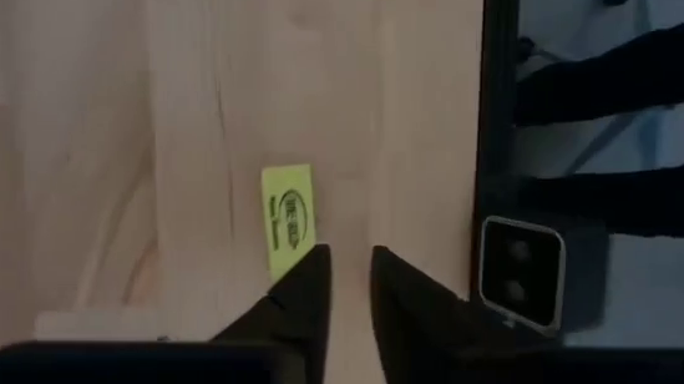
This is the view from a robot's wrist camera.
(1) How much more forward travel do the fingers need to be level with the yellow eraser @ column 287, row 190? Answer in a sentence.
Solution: Along where the gripper points, the separation between its tips and the yellow eraser is 0.068 metres.
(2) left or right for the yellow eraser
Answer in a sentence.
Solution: In the photo, the yellow eraser is found to the left of the gripper.
